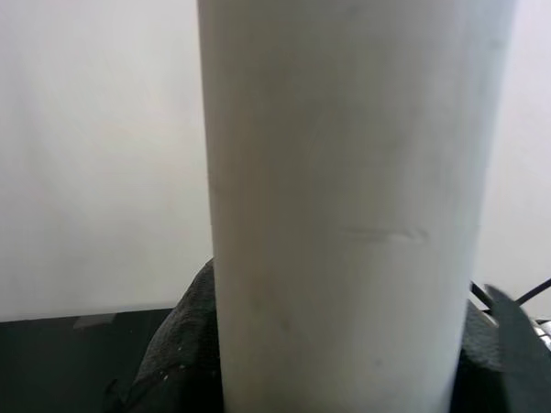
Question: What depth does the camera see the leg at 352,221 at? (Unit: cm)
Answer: 5.3 centimeters

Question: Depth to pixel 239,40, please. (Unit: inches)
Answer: 2.1 inches

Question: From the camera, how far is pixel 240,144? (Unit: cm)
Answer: 5.6 centimeters

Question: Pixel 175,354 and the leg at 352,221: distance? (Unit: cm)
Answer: 3.6 centimeters

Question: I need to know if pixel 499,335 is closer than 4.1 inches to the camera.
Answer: yes

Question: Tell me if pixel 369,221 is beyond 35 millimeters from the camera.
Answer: yes

